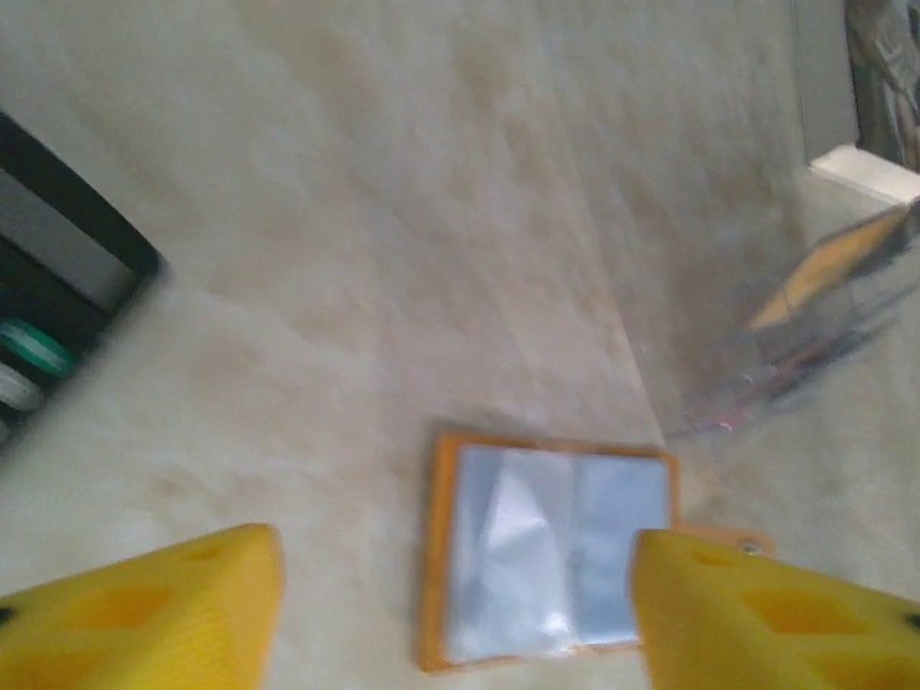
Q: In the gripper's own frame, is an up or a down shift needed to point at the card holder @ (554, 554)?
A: down
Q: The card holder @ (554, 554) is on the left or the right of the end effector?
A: right
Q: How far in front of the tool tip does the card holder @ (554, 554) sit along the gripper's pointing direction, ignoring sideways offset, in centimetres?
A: about 13.9 centimetres
